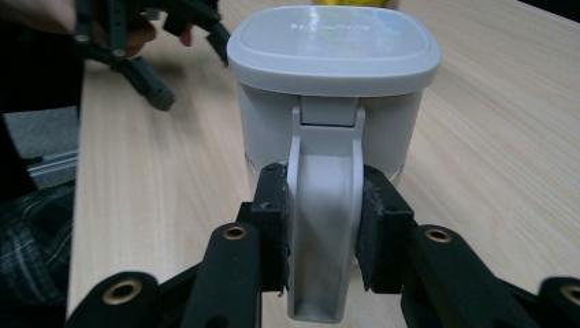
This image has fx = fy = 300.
(1) From this vantage point, how far off is the spot at <171, 37> in centimetres?
Solution: roughly 37.5 centimeters
(2) I need to know if the spot at <123, 116> is closer than 10 centimeters to the camera. (Y/N)
Solution: N
(3) Depth of the spot at <85, 267> from the viewer in centimetres?
Solution: roughly 17.4 centimeters
(4) How much extra distance from the camera does the spot at <441, 67> have compared with the spot at <534, 246> in centimetres?
Solution: roughly 13.9 centimeters
(5) distance from camera to the spot at <315, 172> in centimetres?
Solution: roughly 9.1 centimeters
(6) Does the gap between the lens and the spot at <277, 217> exceed 20 centimeters? (Y/N)
Solution: N
(7) Find the real distance, not the image one, between the spot at <171, 37> and the spot at <315, 172>. Use centimetres.
Solution: roughly 36.3 centimeters
